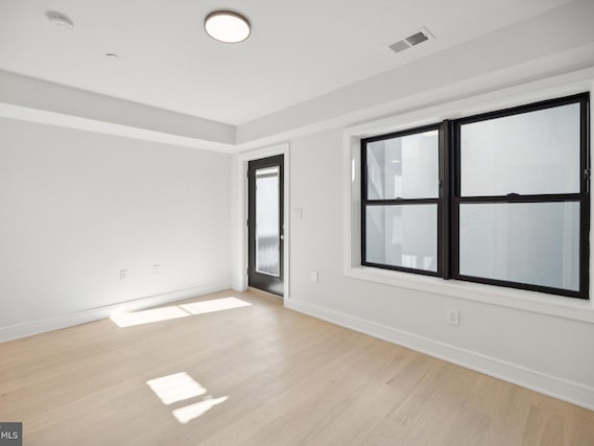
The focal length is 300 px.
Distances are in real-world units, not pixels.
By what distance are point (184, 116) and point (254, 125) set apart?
0.95 meters

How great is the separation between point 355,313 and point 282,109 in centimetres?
266

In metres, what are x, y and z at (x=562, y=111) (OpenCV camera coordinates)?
(2.01, -0.85, 2.36)

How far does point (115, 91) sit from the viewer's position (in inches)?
124

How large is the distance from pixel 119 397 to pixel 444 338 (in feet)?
8.90

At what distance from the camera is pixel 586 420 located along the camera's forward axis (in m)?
2.00

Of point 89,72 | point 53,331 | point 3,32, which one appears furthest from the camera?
point 53,331

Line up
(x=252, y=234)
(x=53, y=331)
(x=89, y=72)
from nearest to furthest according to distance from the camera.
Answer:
(x=89, y=72) → (x=53, y=331) → (x=252, y=234)

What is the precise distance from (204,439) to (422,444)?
128 cm

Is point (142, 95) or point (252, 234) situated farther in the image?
point (252, 234)

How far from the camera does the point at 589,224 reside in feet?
7.27

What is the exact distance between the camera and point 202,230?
15.4 feet

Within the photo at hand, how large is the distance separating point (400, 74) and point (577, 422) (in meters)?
2.87

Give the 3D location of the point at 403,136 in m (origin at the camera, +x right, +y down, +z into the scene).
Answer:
(1.12, -0.92, 3.23)

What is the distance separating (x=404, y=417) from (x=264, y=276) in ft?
9.82

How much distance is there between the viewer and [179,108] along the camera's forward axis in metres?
3.72

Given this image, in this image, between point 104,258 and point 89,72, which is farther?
point 104,258

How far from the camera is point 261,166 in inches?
185

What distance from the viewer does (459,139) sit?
2.85 m

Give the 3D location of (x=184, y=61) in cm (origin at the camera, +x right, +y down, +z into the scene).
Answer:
(-99, -142, 258)

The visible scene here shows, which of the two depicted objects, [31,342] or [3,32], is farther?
[31,342]

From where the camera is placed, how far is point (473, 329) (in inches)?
103

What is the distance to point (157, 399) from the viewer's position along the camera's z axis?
6.91 ft
